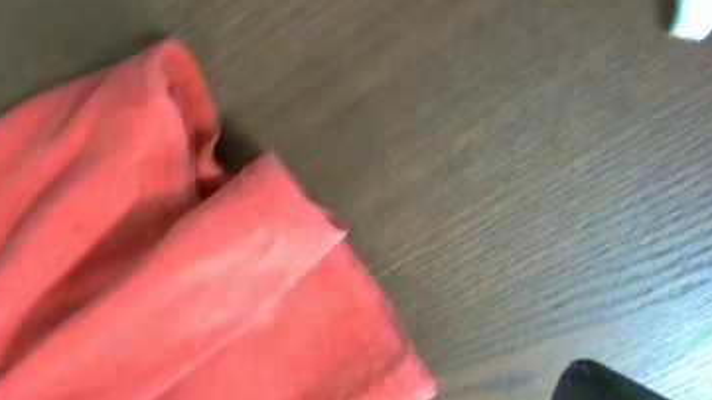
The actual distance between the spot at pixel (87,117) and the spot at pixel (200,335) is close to 0.109 meters.
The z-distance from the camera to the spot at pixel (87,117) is 0.270 meters.
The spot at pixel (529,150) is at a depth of 0.269 meters.
